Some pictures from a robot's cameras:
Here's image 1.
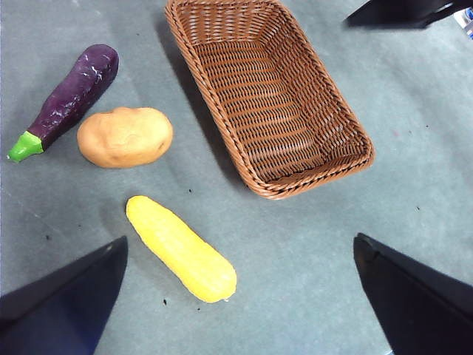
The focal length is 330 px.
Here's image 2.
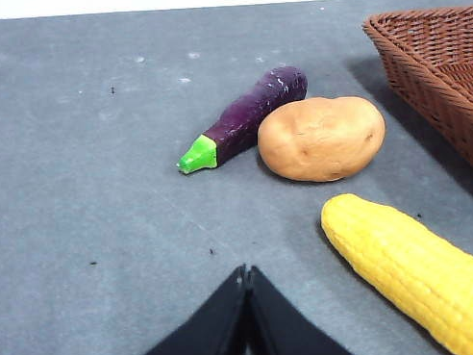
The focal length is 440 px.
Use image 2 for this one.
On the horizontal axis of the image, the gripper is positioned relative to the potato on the left.
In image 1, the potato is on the left.
